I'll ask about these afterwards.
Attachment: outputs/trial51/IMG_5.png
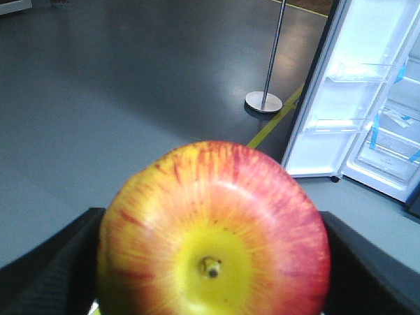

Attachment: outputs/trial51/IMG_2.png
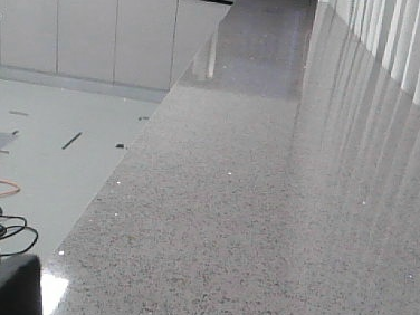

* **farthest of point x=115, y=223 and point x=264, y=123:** point x=264, y=123
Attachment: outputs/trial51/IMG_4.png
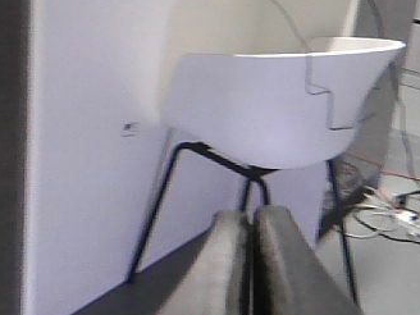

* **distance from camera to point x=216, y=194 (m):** 2.03
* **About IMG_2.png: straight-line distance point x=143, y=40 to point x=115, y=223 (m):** 3.32
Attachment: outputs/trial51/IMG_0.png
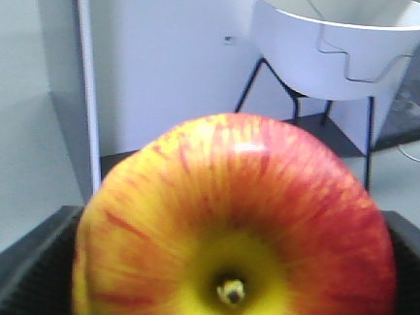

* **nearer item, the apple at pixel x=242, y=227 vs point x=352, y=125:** apple at pixel x=242, y=227
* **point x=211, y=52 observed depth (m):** 1.68
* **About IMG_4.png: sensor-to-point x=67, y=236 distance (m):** 1.49
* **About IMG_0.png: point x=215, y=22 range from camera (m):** 1.59
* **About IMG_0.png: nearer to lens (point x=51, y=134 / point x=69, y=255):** point x=69, y=255
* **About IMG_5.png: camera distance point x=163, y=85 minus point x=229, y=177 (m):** 2.40
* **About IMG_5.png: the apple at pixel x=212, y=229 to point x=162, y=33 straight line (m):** 3.39
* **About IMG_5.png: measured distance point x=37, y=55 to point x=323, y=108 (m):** 2.16
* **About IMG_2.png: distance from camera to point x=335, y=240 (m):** 0.74
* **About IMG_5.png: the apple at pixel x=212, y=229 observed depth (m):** 0.10
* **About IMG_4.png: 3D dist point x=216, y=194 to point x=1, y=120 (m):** 1.18
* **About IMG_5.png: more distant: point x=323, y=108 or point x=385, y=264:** point x=323, y=108
